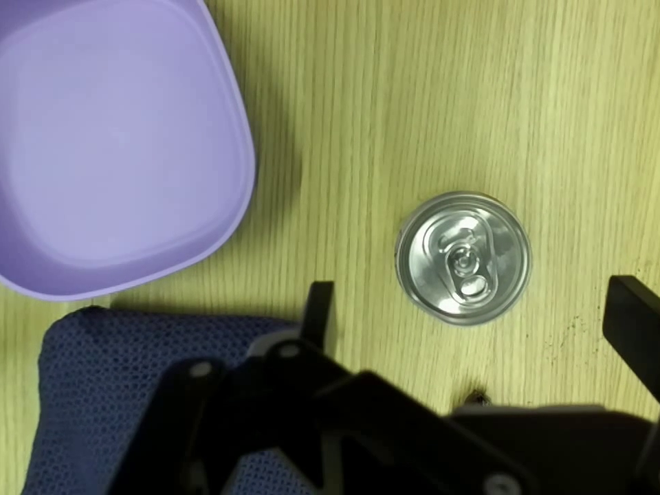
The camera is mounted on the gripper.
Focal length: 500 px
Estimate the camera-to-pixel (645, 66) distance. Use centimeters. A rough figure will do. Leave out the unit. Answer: 27
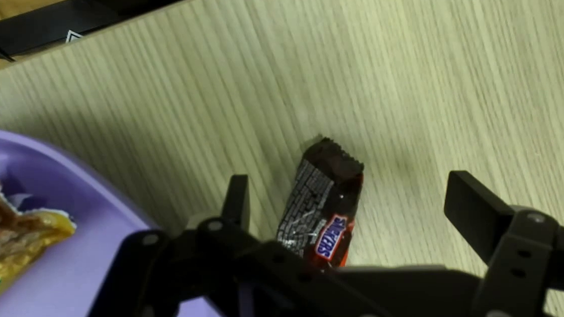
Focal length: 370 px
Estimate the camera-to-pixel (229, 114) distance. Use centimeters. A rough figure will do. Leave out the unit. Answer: 18
